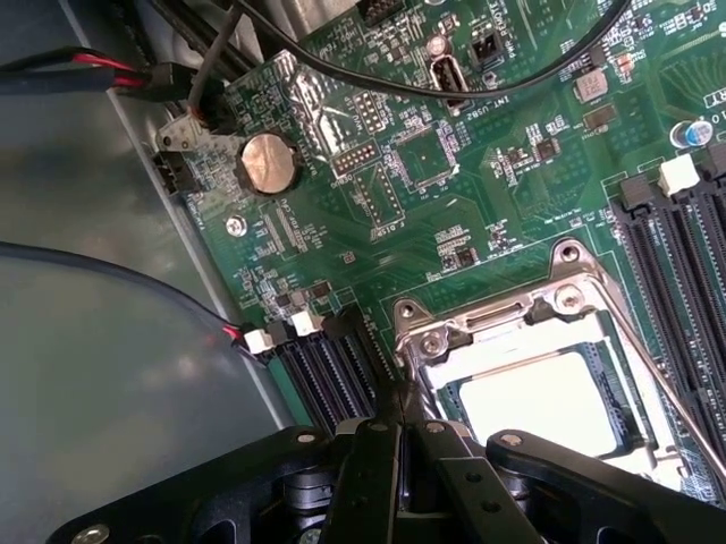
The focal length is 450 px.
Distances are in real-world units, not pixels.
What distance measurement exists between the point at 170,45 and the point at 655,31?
16.4 centimetres

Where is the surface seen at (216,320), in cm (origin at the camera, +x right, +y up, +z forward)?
(-5.3, -1.6, 16.3)

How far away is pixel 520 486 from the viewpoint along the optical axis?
0.096m

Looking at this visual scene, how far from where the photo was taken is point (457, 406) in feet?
0.528

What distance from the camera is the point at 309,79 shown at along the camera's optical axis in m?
0.147

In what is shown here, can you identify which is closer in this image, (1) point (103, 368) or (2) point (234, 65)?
(1) point (103, 368)

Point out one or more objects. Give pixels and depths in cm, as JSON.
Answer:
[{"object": "green motherboard", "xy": [453, 181], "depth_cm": 14.4}, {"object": "cpu", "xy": [543, 402], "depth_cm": 14.7}]

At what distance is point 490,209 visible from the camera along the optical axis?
0.143 m

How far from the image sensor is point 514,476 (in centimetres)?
9.6

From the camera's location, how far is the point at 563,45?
0.411 feet

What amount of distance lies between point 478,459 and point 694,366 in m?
0.091

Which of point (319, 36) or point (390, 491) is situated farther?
point (319, 36)

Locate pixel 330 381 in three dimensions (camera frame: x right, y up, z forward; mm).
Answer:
(-12, -40, 171)

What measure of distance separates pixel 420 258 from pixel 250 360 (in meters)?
0.076

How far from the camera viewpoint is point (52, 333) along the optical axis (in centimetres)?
11.1

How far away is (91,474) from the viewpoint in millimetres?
107

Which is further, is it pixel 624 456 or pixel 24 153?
pixel 624 456

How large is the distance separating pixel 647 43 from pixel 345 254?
0.355 feet
